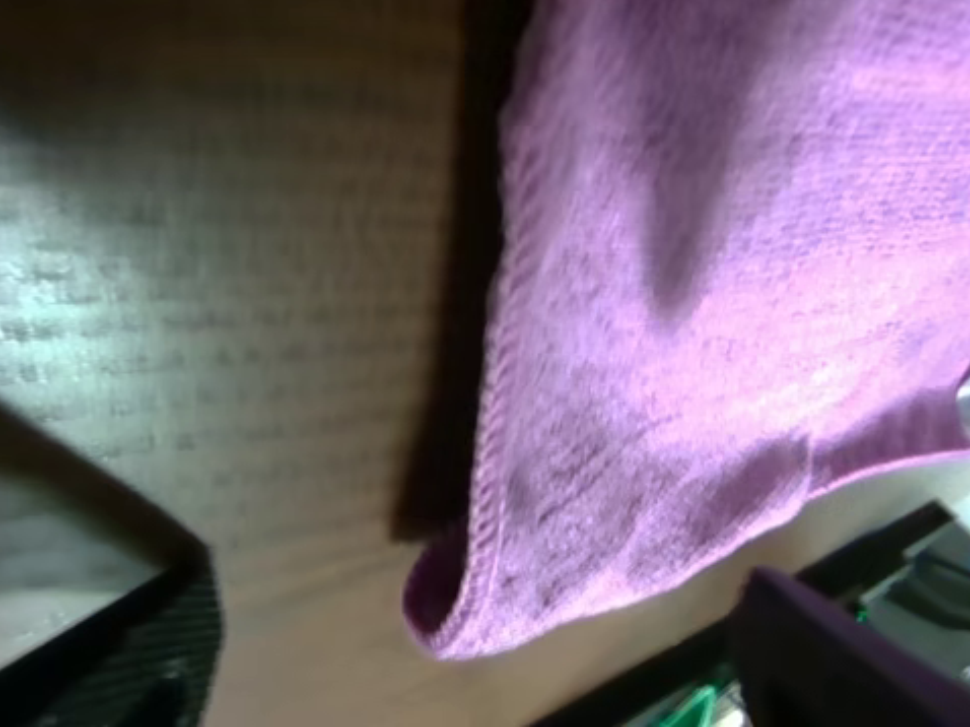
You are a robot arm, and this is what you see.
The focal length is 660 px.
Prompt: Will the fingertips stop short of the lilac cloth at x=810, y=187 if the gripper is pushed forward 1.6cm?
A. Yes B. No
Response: A. Yes

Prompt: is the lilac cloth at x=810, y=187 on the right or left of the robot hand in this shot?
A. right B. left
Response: A. right

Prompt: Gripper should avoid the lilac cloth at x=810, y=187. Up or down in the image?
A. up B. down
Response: B. down

